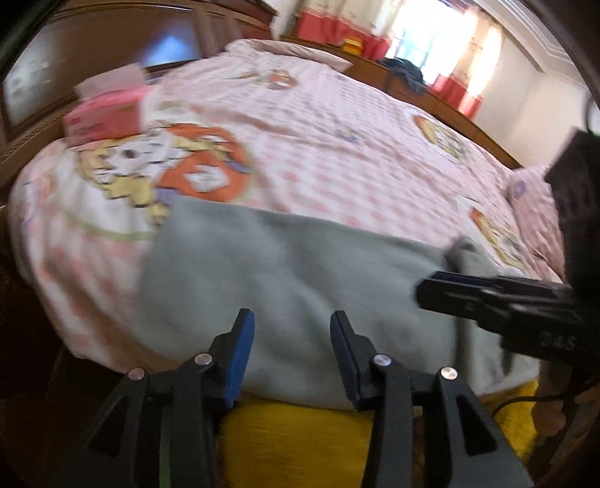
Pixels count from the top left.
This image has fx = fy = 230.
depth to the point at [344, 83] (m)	0.728
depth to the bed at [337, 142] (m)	0.388
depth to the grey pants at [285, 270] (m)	0.176
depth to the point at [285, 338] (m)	0.153
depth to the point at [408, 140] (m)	0.608
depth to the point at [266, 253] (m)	0.178
